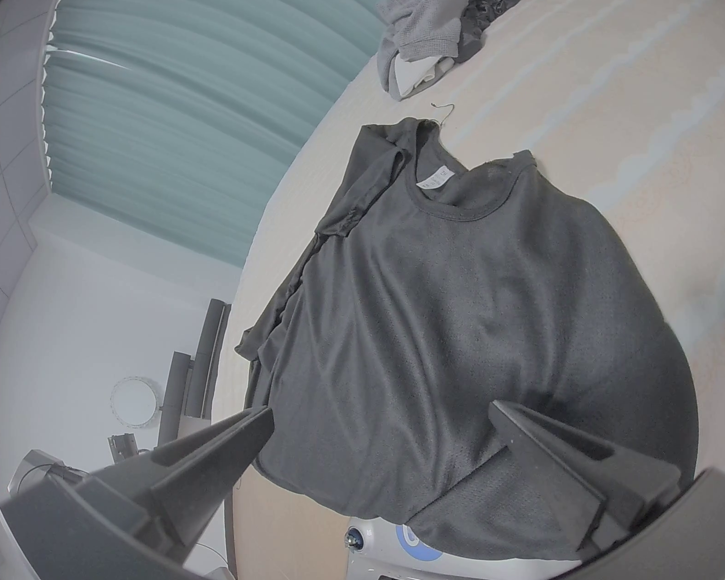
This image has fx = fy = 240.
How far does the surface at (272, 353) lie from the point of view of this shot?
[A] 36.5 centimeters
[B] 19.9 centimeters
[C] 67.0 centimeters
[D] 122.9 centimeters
A
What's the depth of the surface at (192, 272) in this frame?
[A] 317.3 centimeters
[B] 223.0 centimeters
B
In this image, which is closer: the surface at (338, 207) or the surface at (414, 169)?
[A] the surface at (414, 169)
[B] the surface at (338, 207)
A
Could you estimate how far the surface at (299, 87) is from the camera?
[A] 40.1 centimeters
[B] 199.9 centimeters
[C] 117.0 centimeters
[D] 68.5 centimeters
C
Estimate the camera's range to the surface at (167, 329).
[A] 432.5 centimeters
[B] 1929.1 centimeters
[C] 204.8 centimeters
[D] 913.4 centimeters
C
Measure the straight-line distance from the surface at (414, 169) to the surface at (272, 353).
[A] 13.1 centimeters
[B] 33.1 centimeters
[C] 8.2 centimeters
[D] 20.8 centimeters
B
